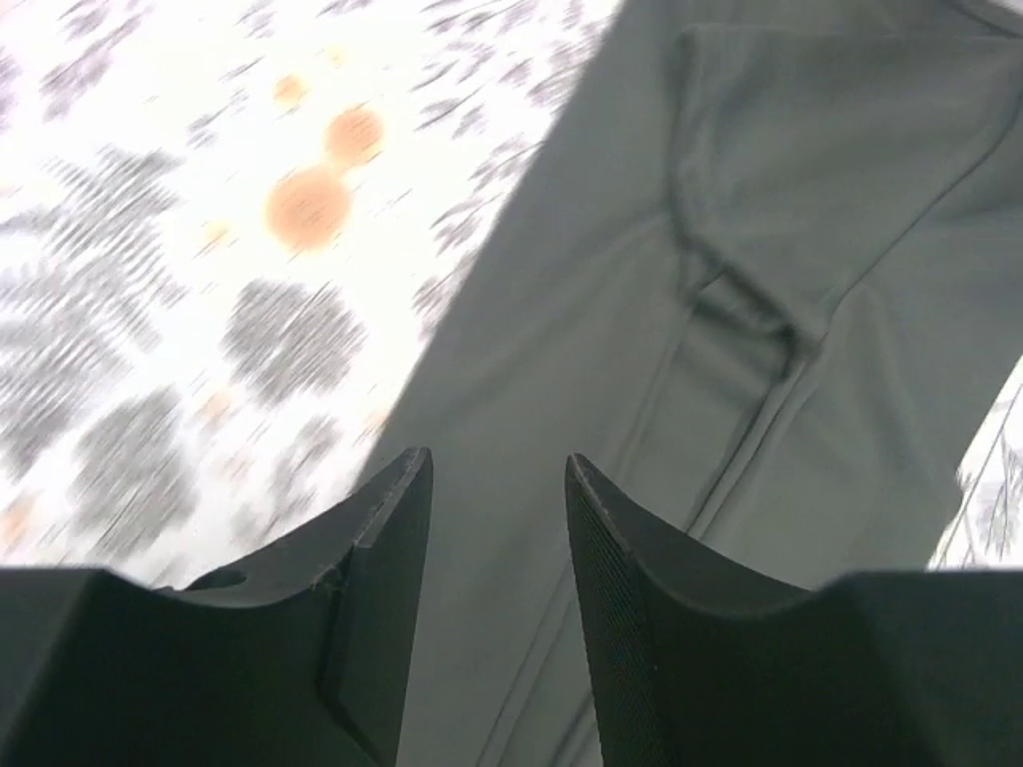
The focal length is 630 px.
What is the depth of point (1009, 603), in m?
0.032
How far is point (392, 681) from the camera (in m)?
0.103
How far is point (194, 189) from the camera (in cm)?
28.1
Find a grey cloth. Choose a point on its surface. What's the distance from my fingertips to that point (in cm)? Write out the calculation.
Where the fingertips would meet: pixel (493, 465), depth: about 14.9 cm
Grey cloth: pixel (747, 267), depth: about 28.2 cm
Forward = object depth - fingertip depth = 28.2 - 14.9 = 13.3 cm
Right of the fingertips: about 11.4 cm
Down from the fingertips: about -7.3 cm
Total distance = sqrt(forward^2 + right^2 + down^2) = sqrt(13.3^2 + 11.4^2 + (-7.3)^2) = 19.0 cm
